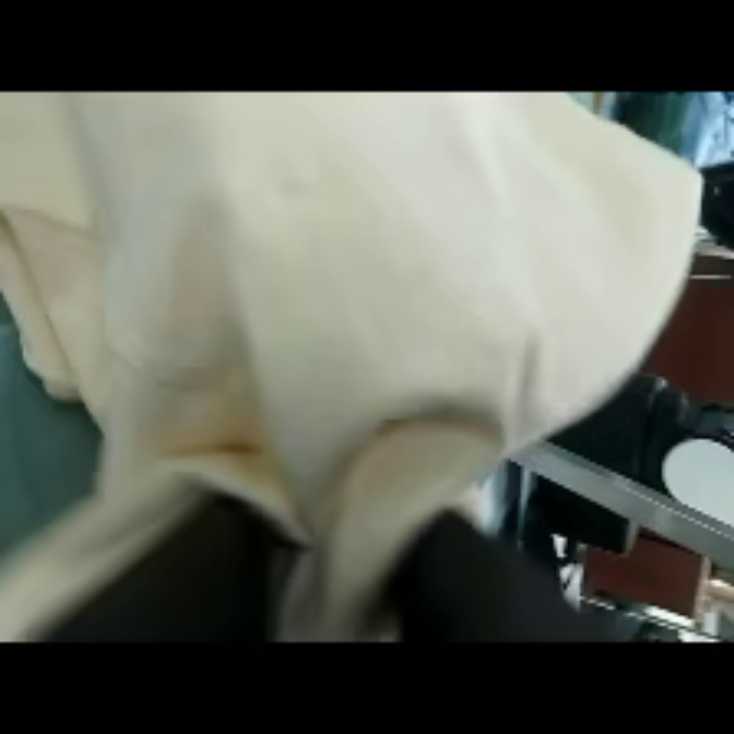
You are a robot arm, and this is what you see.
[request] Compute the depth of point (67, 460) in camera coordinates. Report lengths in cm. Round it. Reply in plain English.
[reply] From where the picture was taken, point (67, 460) is about 20 centimetres away.
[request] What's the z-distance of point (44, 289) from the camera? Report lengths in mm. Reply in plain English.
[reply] The range from the camera to point (44, 289) is 180 millimetres.
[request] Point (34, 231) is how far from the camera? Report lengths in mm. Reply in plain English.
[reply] Along the camera's viewing axis, point (34, 231) is 176 millimetres out.
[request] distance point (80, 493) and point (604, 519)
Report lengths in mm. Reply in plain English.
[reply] Measured in 3D, the distance from point (80, 493) to point (604, 519) is 433 millimetres.
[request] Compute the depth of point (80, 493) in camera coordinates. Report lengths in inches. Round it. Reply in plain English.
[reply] Point (80, 493) appears at a camera distance of 8 inches.
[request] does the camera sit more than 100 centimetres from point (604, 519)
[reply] nope
